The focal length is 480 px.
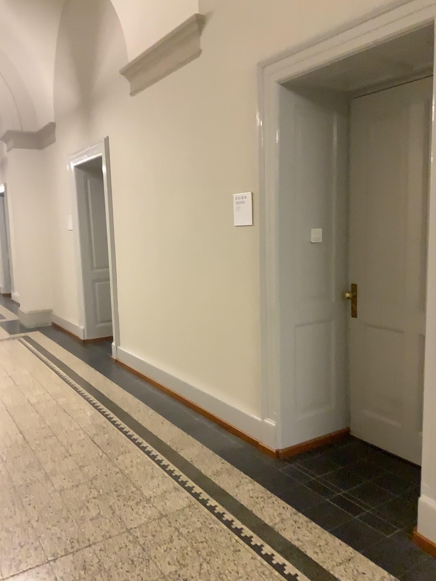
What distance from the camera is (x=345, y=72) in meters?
2.72

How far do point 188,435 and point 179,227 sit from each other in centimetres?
169

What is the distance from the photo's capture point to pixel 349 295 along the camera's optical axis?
334cm

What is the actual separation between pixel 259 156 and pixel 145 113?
188 centimetres

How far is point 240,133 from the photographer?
10.7 ft

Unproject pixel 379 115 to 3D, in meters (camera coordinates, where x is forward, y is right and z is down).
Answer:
(3.01, 1.01, -1.05)

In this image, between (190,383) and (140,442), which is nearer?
(140,442)

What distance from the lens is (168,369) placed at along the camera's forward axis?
4.48 metres

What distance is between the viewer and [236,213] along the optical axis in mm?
3367

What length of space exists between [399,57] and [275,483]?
8.00ft

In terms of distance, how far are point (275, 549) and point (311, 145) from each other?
7.59 feet

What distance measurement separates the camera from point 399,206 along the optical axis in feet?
9.77

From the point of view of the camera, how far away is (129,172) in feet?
16.1

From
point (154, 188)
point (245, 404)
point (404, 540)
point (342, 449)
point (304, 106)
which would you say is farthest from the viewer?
point (154, 188)

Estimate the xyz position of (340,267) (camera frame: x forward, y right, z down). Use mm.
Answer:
(3318, 847, -112)

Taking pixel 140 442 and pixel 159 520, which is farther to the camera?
pixel 140 442

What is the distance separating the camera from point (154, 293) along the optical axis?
4.59m

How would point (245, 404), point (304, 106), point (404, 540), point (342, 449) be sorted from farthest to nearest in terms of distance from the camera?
point (245, 404)
point (342, 449)
point (304, 106)
point (404, 540)

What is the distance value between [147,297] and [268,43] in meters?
2.60

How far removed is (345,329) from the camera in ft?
11.1

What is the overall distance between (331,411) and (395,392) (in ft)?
1.58

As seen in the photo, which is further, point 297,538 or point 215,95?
point 215,95

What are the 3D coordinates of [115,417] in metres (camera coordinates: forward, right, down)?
(3.91, -0.82, 1.08)
